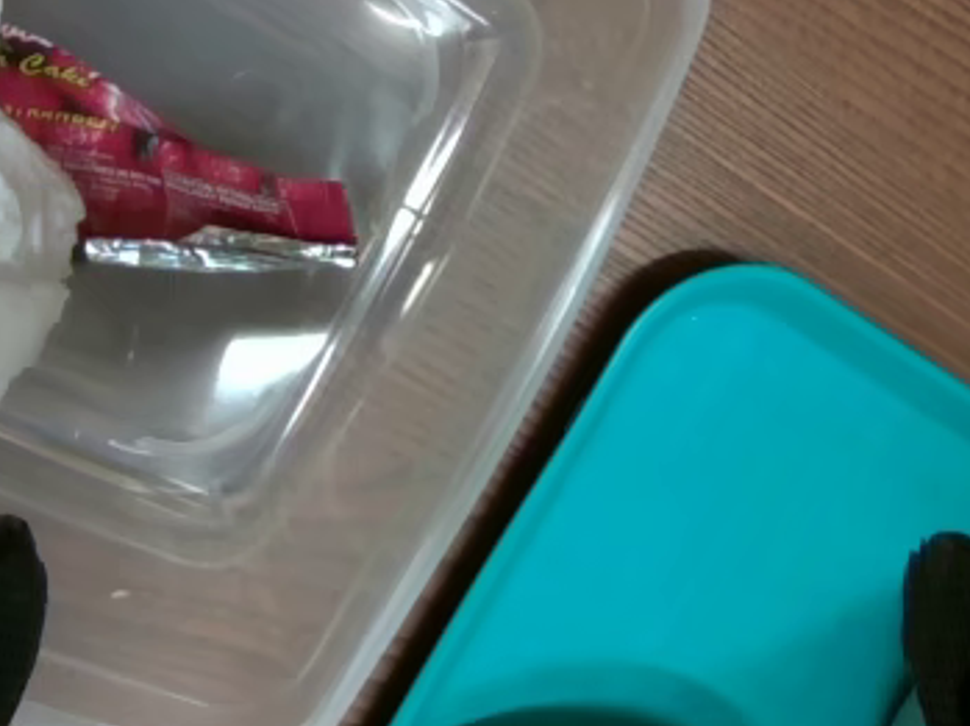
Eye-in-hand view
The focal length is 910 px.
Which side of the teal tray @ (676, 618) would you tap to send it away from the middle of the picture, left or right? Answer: left
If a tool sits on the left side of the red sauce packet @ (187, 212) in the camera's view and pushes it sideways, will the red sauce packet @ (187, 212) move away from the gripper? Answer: no
